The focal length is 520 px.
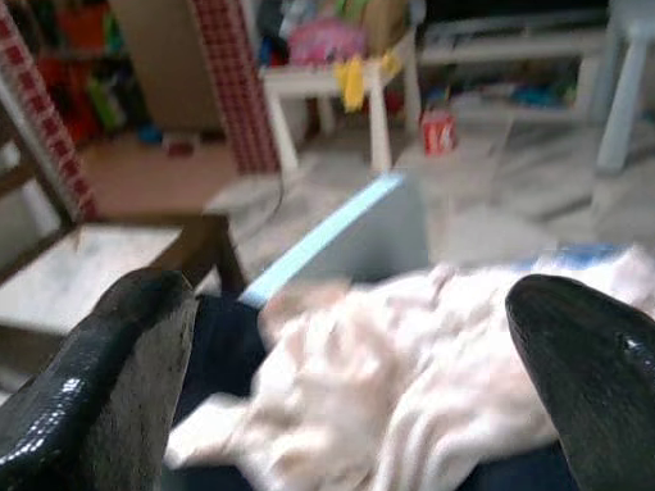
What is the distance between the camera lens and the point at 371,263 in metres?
0.477

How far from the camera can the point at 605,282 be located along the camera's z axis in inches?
13.62

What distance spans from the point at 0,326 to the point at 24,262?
194 millimetres

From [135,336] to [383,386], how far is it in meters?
0.224

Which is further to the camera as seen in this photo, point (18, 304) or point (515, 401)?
point (18, 304)

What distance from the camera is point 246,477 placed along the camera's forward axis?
271mm

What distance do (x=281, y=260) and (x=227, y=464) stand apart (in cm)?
17.9

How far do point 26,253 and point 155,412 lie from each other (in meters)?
1.088

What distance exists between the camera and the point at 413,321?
1.205 ft

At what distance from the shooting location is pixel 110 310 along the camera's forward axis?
78 millimetres

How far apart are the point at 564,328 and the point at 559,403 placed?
0.013 metres

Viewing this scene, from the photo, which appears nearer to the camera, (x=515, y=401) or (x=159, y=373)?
(x=159, y=373)

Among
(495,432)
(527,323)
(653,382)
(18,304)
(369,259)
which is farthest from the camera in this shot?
(18,304)

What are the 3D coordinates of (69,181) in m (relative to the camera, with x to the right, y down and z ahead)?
(-0.601, -0.149, 1.233)

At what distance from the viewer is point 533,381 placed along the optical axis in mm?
96

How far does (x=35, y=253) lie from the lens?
1.008 m

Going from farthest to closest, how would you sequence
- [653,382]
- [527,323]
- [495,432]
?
1. [495,432]
2. [527,323]
3. [653,382]

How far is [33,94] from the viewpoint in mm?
1153

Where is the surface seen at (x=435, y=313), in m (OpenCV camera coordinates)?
(0.079, 0.050, 0.381)

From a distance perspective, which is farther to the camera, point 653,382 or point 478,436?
point 478,436

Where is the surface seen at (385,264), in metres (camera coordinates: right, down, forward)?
(0.055, 0.018, 0.496)

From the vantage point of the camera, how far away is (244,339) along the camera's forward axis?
320 millimetres

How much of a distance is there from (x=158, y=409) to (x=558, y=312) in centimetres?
6.6
